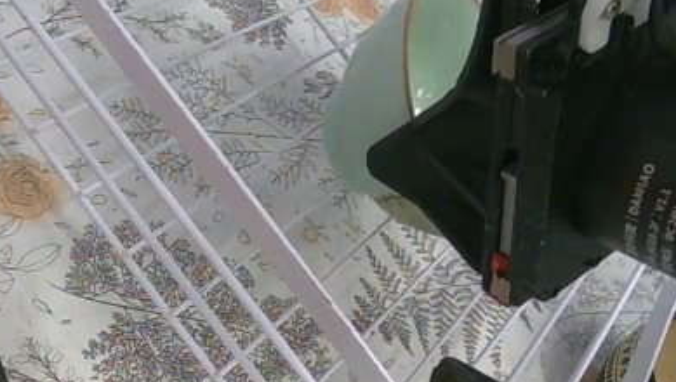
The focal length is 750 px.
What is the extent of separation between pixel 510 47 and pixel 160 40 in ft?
0.761

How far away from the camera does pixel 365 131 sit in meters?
0.315

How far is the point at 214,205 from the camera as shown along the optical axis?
1.146ft

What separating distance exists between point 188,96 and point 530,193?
20.8 cm

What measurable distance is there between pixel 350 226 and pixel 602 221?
0.660 ft

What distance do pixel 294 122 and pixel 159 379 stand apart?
17.3cm

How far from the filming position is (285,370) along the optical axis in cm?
33.2

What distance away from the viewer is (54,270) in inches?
11.14

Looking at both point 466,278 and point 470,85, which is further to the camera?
point 466,278

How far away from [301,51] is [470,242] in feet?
0.687

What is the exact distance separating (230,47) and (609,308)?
0.303 metres

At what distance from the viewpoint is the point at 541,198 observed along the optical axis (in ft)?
0.694

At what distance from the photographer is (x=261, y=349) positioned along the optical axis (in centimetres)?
32.8

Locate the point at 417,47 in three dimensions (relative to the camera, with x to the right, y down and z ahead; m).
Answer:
(0.035, -0.065, 0.364)

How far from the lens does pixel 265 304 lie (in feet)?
1.119

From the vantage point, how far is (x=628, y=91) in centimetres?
20.6

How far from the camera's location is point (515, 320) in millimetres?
451

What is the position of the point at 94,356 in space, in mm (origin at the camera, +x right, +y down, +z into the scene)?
(-95, 64, 277)

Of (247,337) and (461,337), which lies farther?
(461,337)

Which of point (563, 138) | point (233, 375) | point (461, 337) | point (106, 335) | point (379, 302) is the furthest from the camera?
point (461, 337)

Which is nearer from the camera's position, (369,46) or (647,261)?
(647,261)

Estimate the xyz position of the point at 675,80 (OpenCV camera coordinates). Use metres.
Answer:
(0.082, -0.026, 0.202)

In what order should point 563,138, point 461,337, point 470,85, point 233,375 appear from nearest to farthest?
point 563,138 → point 470,85 → point 233,375 → point 461,337
